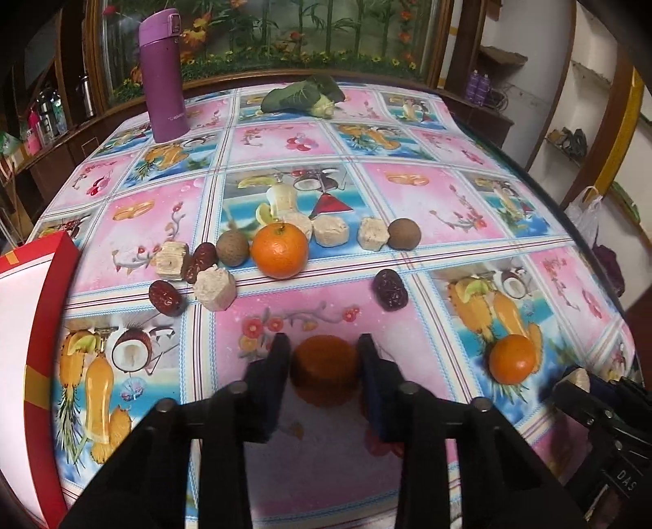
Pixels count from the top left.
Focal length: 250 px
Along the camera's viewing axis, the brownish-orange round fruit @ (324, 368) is 0.103 m out.
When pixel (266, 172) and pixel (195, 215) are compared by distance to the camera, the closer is pixel (195, 215).
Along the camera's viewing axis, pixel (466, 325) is 0.144 m out.
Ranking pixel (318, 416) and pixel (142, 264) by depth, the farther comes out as pixel (142, 264).
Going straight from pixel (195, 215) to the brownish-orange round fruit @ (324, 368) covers 0.166 m.
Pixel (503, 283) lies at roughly 0.171 m from the camera.
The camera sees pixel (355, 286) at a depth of 0.158 m.
